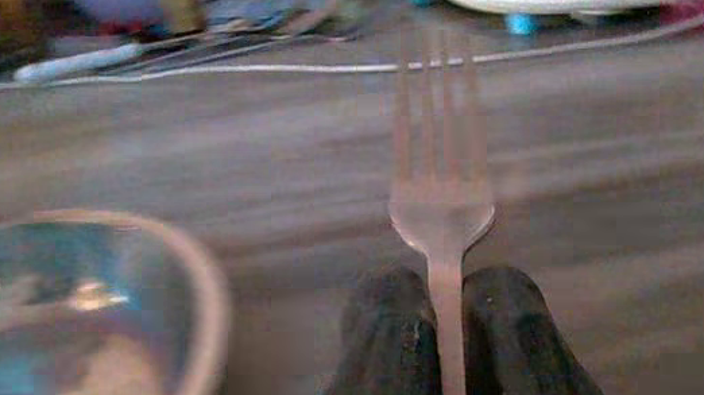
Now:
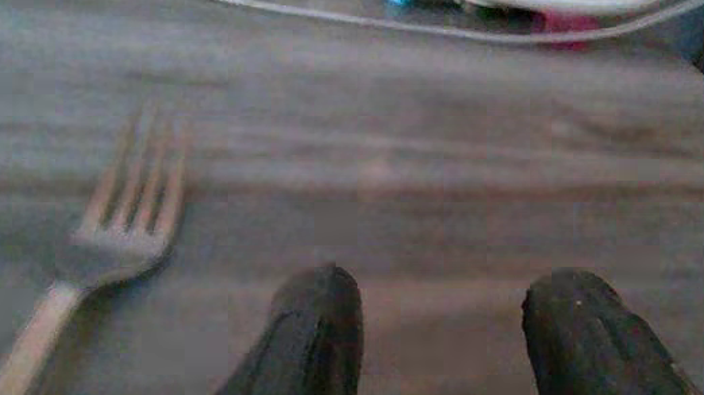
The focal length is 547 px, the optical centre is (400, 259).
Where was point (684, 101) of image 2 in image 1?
out of view
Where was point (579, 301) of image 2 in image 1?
on the gripper
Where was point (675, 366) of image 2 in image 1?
on the gripper
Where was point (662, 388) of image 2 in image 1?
on the gripper
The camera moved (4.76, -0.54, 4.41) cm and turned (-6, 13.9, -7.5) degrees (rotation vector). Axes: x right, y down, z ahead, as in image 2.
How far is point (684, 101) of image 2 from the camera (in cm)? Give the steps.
Match in image 1: out of view, so can't triangulate
Depth by eye: about 27.4 cm
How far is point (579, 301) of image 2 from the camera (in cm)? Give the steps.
Match in image 1: it moves with the camera, so can't triangulate
Depth by eye: about 8.6 cm
